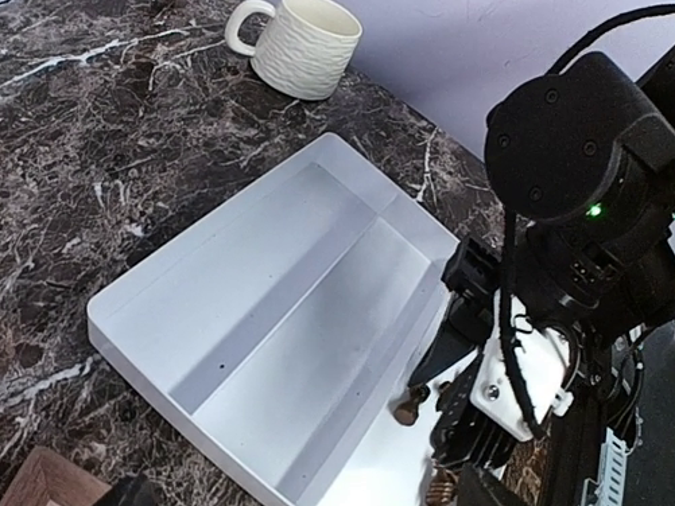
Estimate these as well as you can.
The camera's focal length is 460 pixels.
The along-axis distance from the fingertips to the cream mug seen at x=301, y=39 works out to 40.1 centimeters.
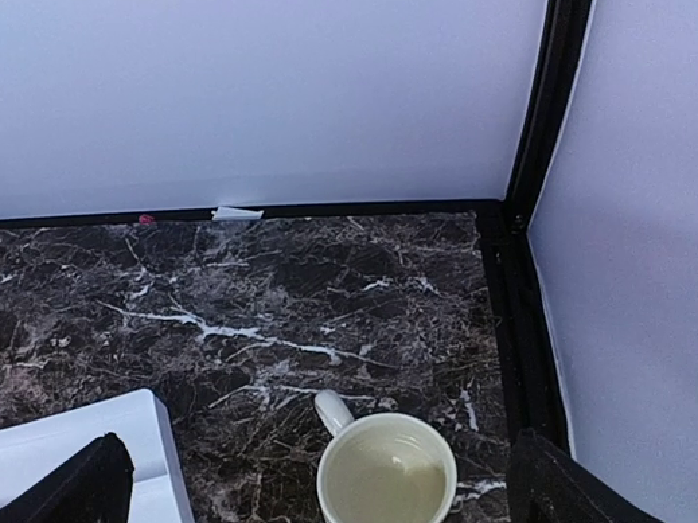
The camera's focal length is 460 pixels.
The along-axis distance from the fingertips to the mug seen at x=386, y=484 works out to 11.5 centimeters.
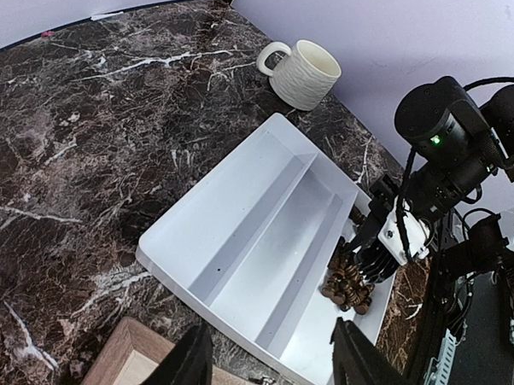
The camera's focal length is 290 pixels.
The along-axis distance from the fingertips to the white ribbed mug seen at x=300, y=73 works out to 40.3 centimeters.
